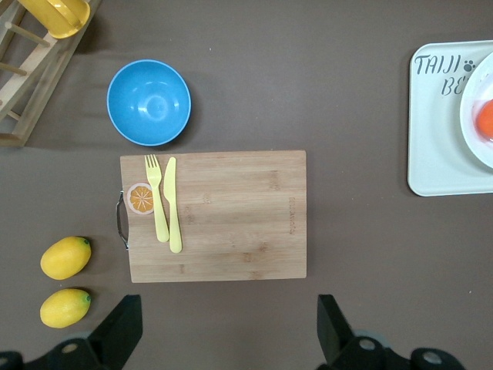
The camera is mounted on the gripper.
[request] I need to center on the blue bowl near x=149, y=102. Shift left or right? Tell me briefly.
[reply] My answer: left.
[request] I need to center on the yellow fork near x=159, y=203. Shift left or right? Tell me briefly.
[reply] My answer: left.
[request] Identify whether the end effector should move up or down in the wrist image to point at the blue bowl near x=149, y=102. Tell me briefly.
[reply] Should be up.
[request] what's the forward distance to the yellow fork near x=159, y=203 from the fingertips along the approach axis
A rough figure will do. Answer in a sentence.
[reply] That'd be 37 cm.
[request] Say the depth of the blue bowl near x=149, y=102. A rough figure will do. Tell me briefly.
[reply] 52 cm, roughly.
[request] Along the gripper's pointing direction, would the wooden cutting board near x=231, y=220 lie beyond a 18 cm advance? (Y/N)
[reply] Y
